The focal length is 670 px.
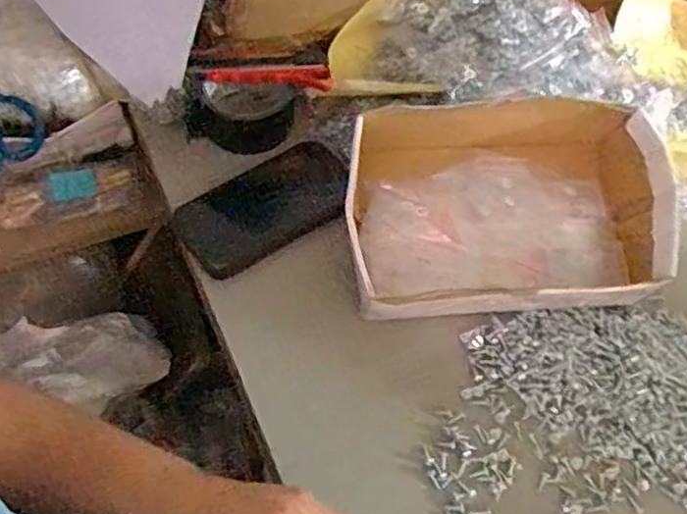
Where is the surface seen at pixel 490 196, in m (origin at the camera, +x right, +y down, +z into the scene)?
(0.128, -0.053, 0.589)

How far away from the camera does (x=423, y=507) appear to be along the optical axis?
1.558ft

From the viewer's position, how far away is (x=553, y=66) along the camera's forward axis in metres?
0.626

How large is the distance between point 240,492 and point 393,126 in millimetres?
344

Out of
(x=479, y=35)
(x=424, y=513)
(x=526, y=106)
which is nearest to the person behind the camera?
(x=424, y=513)

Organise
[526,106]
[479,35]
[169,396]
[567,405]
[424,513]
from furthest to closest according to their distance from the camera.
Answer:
1. [169,396]
2. [479,35]
3. [526,106]
4. [567,405]
5. [424,513]

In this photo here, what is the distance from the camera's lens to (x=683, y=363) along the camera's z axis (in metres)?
0.524

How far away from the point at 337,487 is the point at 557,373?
7.68 inches

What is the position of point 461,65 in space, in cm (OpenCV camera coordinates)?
(10.8, -17.5, 61.8)

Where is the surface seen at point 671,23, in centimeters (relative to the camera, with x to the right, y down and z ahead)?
(37.3, -26.6, 77.4)

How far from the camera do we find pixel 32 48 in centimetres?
64.2

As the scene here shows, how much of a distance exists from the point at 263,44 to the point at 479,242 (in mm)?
290

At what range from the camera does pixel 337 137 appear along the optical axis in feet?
2.172

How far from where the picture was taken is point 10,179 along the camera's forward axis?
2.205ft

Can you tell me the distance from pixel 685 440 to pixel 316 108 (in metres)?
0.431

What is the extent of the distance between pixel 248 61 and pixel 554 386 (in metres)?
0.399

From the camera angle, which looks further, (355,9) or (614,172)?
(355,9)

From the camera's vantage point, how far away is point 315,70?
0.628 metres

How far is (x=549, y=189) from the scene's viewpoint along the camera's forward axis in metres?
0.597

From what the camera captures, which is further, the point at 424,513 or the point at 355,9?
the point at 355,9

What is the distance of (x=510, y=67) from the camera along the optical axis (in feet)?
2.026

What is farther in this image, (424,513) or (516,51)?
(516,51)

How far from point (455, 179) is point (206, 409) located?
50.3 cm
